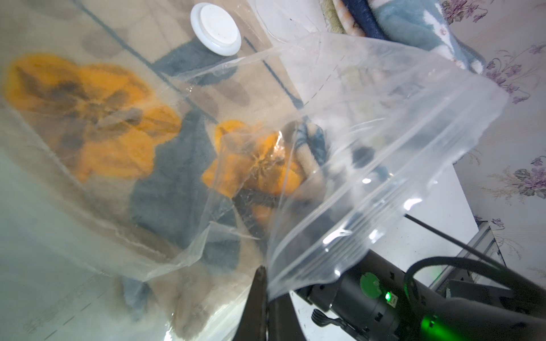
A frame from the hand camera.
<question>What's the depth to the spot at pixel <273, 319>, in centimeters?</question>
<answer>6.6 cm</answer>
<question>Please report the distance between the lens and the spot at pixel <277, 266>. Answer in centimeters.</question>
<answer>9.4 cm</answer>
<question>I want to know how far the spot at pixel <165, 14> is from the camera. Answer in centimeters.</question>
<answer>19.2 cm</answer>
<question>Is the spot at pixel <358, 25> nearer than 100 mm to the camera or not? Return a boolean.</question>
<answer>false</answer>
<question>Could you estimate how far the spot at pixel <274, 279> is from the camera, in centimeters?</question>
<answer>8.3 cm</answer>
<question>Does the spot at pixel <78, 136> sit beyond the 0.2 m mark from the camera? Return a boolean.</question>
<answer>false</answer>
